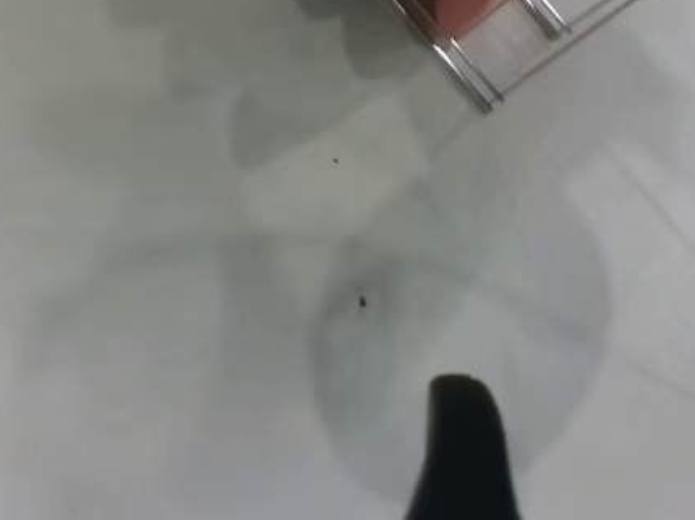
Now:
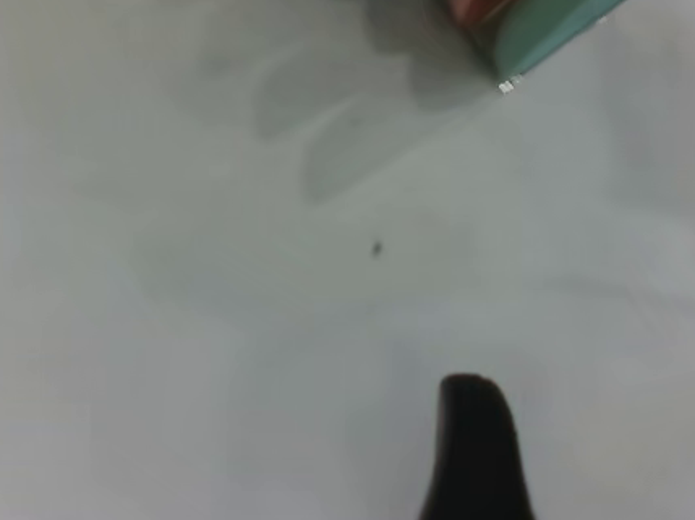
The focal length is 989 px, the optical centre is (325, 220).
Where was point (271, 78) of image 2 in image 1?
[246, 105]
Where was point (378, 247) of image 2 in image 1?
[366, 291]
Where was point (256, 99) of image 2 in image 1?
[231, 128]
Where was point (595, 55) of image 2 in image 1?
[570, 86]
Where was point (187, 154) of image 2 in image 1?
[157, 190]
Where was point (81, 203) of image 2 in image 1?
[40, 246]
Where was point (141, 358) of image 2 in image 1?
[113, 427]
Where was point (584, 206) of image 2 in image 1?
[569, 244]
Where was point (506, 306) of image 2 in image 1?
[499, 354]
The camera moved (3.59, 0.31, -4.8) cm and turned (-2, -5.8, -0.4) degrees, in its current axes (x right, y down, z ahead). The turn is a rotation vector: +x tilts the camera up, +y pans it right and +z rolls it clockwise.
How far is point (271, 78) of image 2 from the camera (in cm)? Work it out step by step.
Same point in image 1: (246, 105)
Lens distortion: small
Without the rotation = (246, 105) rotated by (2, 5.8, 0.4) degrees = (347, 70)
Shift in x = 347 - 271 = 76 px
Pixels from centre = 347 - 325 = 22 px
Depth = (focal length × move right - pixels from centre × move ahead) / shift = (989 × 3.59 - 22 × (-4.8)) / 76 = (3550.51 - (-105.6)) / 76 = 3656.11 / 76 = 48.1 cm
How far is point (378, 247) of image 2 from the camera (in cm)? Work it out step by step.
Same point in image 1: (366, 291)
Lens distortion: small
Without the rotation = (366, 291) rotated by (2, 5.8, 0.4) degrees = (467, 257)
Shift in x = 467 - 378 = 89 px
Pixels from centre = 467 - 325 = 142 px
Depth = (focal length × move right - pixels from centre × move ahead) / shift = (989 × 3.59 - 142 × (-4.8)) / 89 = (3550.51 - (-681.6)) / 89 = 4232.11 / 89 = 47.6 cm
